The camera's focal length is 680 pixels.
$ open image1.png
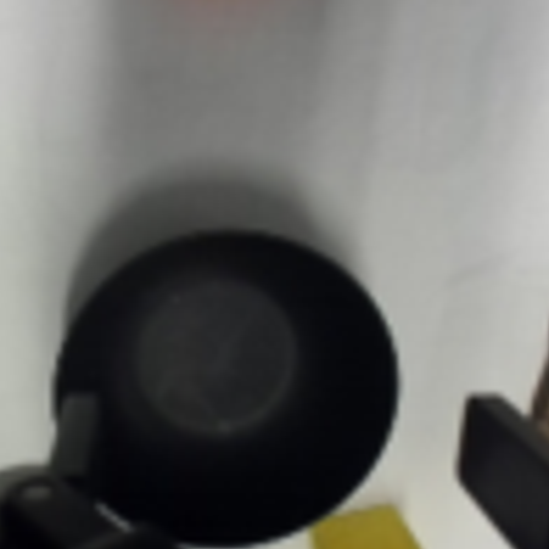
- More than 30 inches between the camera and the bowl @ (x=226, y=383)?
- No.
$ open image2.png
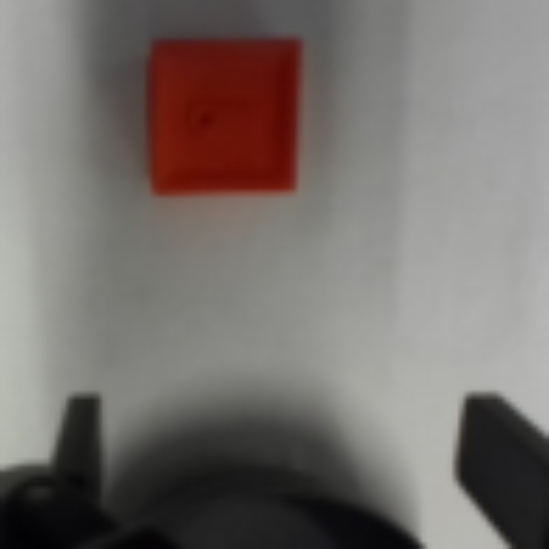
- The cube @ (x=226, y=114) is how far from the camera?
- Somewhere near 10.3 inches.
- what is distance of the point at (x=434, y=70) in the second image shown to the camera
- I'd say 12.6 inches.
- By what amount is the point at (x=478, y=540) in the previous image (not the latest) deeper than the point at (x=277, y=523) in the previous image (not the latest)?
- 3.7 inches, approximately.
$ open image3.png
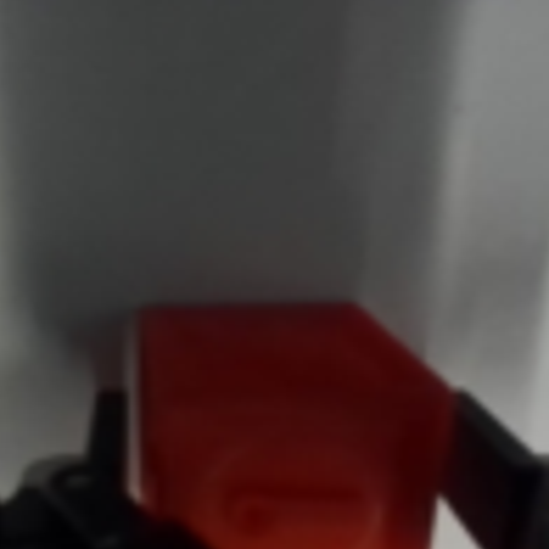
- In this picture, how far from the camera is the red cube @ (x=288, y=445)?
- It's about 4.7 inches away.
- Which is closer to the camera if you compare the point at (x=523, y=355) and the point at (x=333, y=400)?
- That would be the point at (x=333, y=400).
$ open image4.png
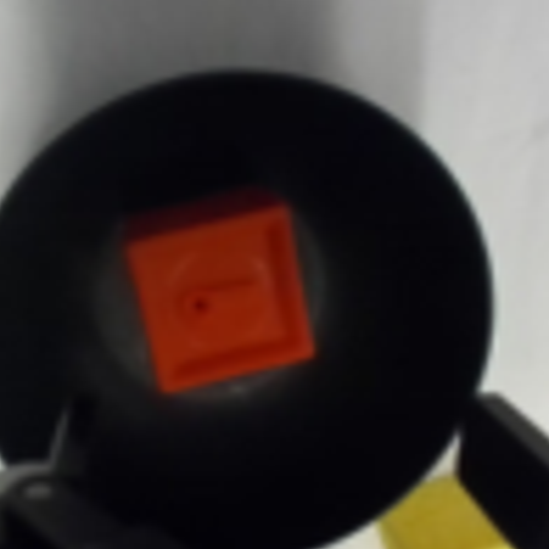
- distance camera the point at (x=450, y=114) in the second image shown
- Approximately 12.8 inches.
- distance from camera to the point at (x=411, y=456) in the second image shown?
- Approximately 14.0 inches.
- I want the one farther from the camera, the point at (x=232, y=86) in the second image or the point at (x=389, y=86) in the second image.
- The more distant is the point at (x=389, y=86) in the second image.
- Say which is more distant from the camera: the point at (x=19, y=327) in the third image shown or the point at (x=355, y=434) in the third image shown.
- My answer is the point at (x=19, y=327) in the third image shown.
